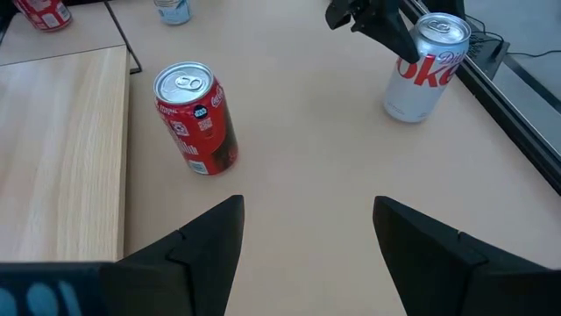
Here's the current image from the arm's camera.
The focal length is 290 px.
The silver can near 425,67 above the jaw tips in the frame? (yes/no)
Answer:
Yes
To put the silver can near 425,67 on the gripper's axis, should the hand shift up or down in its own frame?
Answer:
up
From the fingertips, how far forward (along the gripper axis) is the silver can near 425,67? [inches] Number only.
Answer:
9.0
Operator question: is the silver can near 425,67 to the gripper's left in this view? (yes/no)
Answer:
No
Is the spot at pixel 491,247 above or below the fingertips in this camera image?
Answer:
Below
